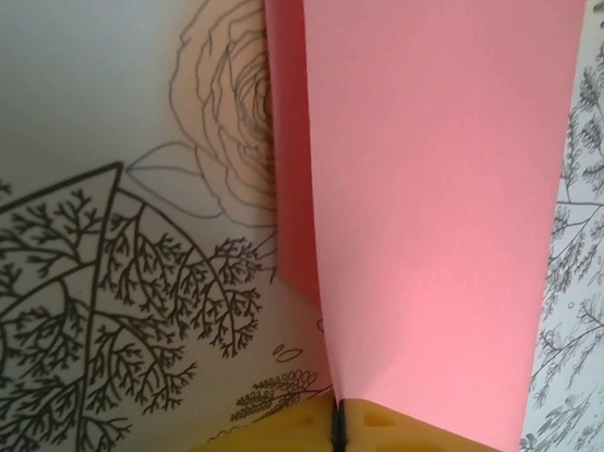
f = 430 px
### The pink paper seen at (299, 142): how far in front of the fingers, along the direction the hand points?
That'd be 7 mm.

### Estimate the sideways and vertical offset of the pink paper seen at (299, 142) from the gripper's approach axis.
You'd move 7 mm to the left and 58 mm up.

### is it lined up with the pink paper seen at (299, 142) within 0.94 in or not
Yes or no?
No.

